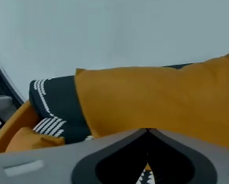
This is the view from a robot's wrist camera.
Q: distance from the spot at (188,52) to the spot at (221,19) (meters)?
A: 0.160 meters
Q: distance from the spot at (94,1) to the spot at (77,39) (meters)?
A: 0.197 meters
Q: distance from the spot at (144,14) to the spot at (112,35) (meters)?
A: 0.152 meters
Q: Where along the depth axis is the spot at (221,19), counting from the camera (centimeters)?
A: 22.2 centimeters
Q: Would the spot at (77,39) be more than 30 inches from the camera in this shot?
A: No
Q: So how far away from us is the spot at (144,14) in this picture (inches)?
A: 13.3 inches
